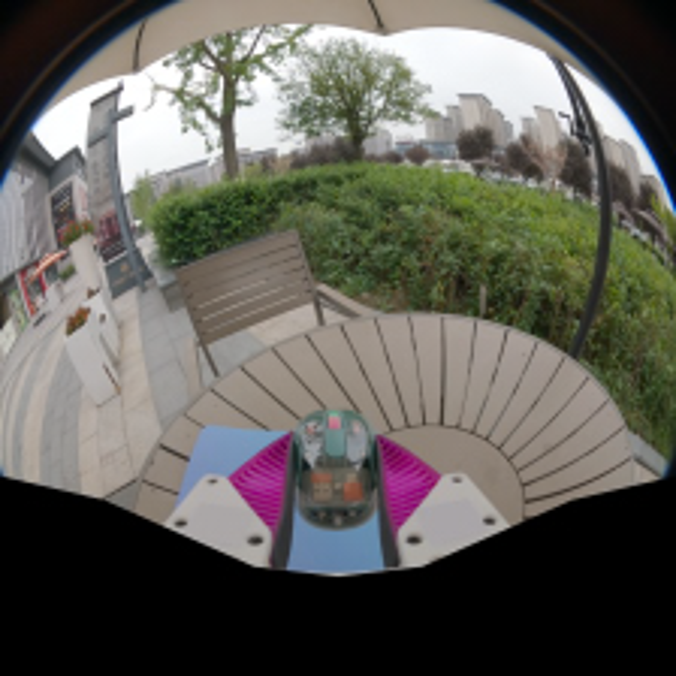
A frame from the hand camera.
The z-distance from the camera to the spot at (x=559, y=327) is one hundred twelve centimetres.
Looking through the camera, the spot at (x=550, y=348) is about forty centimetres away.
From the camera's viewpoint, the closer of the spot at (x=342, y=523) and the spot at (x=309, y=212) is the spot at (x=342, y=523).
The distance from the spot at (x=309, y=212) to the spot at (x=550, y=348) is two hundred forty-six centimetres.
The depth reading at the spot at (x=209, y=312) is eighty-four centimetres.
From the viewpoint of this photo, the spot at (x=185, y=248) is two hundred sixty-four centimetres away.
